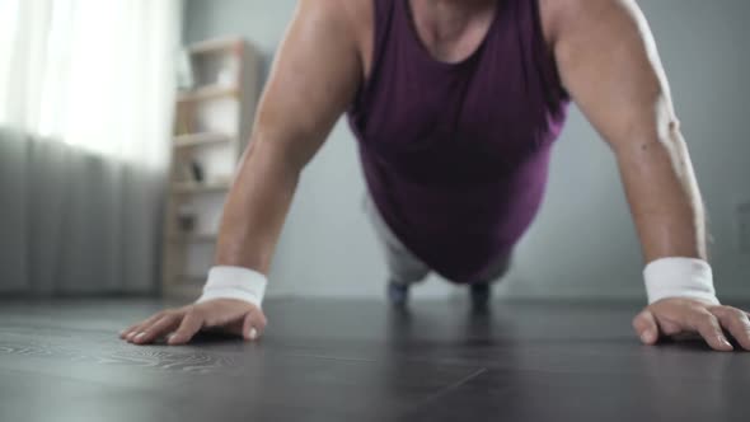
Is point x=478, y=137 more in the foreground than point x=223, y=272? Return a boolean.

false

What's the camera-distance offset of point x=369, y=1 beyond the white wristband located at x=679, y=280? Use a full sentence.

The front-to-back separation from the white wristband located at x=679, y=280 back to point x=369, y=1 is 194 millimeters.

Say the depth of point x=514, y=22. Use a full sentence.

In camera coordinates, point x=514, y=22 has a depth of 967 millimeters.

